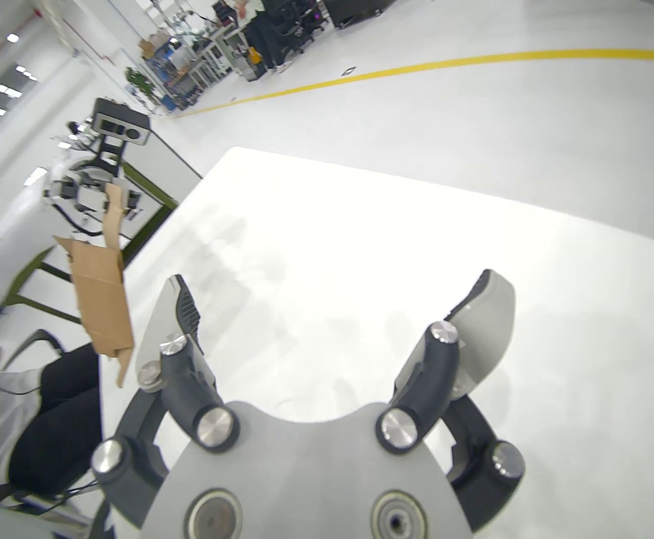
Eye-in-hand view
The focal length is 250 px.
### Which of these is closer to the viewer: pixel (392,346) or pixel (183,54)? Format: JSON
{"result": "pixel (392,346)"}

### Can you measure pixel (441,154) to pixel (147,31) in centimetres? Format: JSON
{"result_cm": 534.4}

### how far behind pixel (494,359), depth-wise, is pixel (335,385) in centimetres? Format: JSON
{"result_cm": 15.3}

### Tell me by how much pixel (336,109) is farther from the camera than pixel (441,154). Report lengths in centimetres. Format: JSON
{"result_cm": 70.4}

### Please report the distance between the lens and pixel (147,31). Report lengths in centimetres. Format: JSON
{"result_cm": 364.0}

